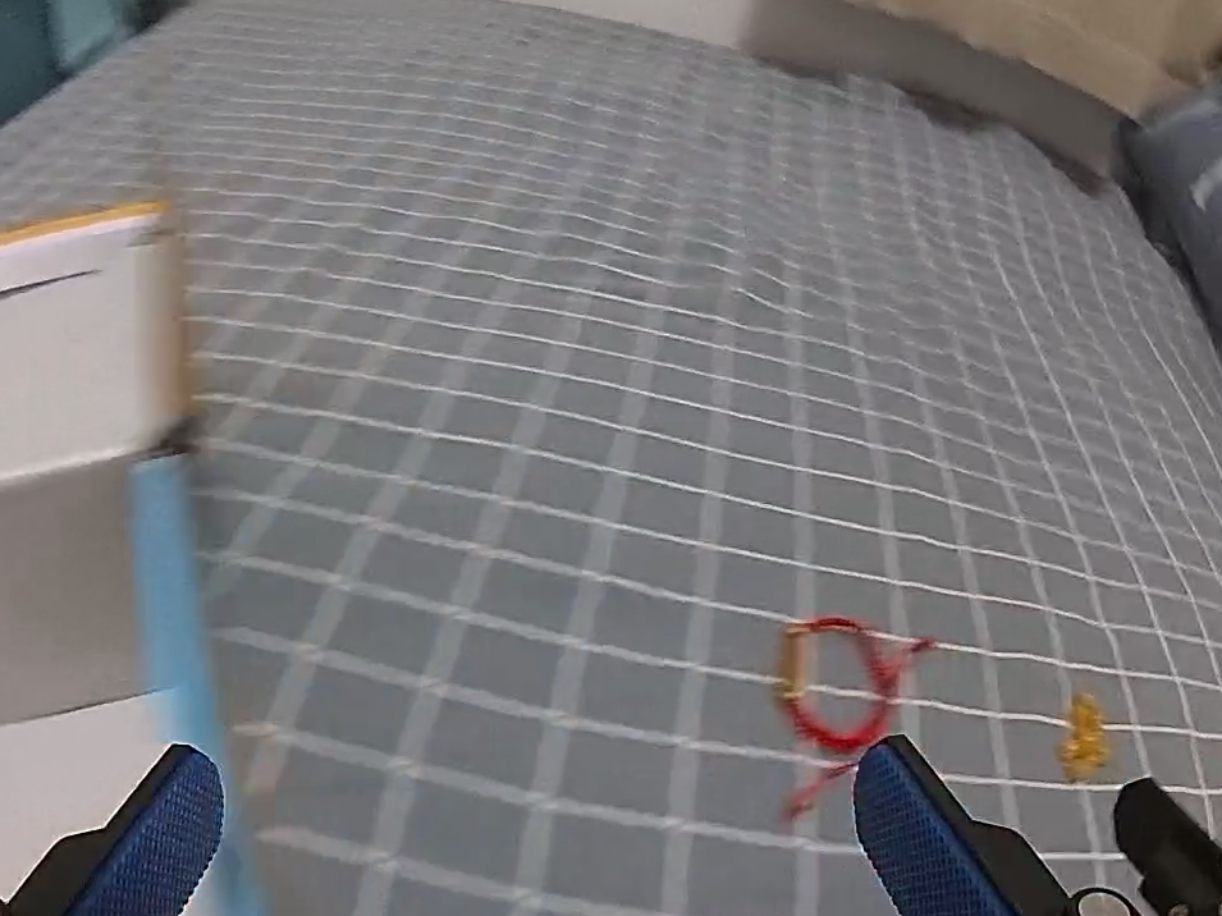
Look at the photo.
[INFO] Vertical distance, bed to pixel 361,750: 0.0 cm.
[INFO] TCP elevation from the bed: 14.4 cm.
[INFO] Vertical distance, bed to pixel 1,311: 5.9 cm.
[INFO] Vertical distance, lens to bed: 26.3 cm.
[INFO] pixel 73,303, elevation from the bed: 5.4 cm.
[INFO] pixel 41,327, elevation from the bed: 4.6 cm.
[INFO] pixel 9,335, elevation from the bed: 4.7 cm.
